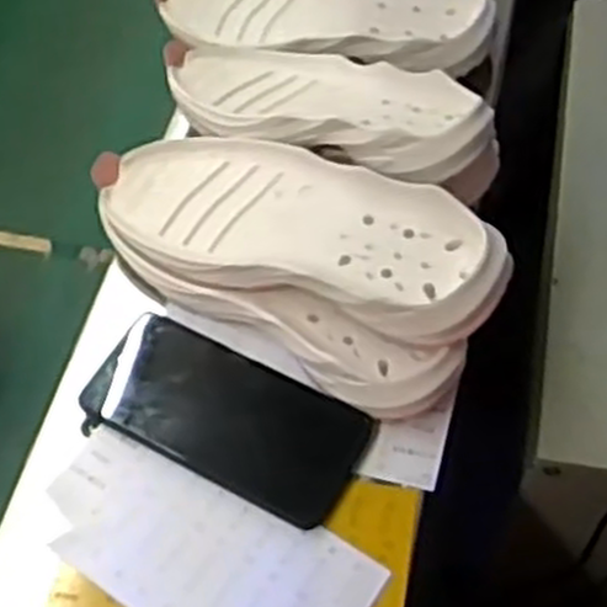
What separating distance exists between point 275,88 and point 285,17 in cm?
9.5

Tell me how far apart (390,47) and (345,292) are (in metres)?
0.229

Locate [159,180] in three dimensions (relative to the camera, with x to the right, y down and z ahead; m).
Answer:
(-0.095, -0.081, 0.649)

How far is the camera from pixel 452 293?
21.30 inches

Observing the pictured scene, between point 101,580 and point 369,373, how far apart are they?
0.189m

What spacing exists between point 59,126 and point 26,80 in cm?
5.4

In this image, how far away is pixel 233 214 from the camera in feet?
2.060

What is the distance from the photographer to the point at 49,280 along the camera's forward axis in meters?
0.688

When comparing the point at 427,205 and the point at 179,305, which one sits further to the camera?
the point at 179,305

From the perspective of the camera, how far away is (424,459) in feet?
1.882

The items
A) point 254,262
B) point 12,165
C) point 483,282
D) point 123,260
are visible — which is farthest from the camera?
point 12,165

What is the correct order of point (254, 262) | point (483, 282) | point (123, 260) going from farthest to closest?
point (123, 260)
point (254, 262)
point (483, 282)

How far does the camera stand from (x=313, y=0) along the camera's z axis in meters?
0.758

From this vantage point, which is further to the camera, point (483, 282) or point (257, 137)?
point (257, 137)

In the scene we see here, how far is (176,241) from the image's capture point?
629mm

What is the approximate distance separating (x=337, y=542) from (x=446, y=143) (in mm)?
242

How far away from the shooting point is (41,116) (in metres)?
0.773

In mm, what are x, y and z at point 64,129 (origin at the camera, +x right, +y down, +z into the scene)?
(-185, -135, 767)

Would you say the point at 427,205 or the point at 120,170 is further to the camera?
the point at 120,170

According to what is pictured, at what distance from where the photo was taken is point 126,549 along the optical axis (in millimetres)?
555

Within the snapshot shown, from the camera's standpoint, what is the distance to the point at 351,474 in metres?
0.570

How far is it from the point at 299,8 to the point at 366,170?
0.718 feet

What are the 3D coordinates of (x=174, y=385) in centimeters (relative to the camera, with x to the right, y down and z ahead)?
(-7.8, 5.0, 59.7)
